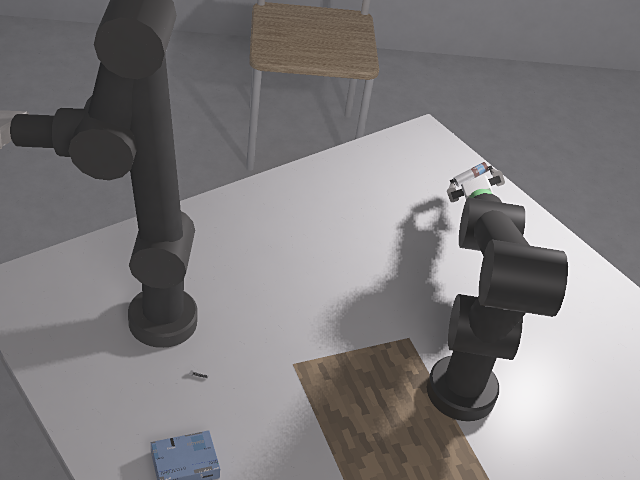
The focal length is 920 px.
Which has the lower depth value, the battery located at (471, 174) or the box located at (186, 458)?
Closer: the box
What is the distance between the camera and the spot at (187, 319)?
Looks like 156 centimeters.
depth of the spot at (160, 475)
About 135 centimeters from the camera.
Distance, the battery located at (471, 174) to the spot at (489, 384)?
It's about 47 centimeters.
What's the camera's distance to the spot at (120, 192)?
320 centimeters from the camera.
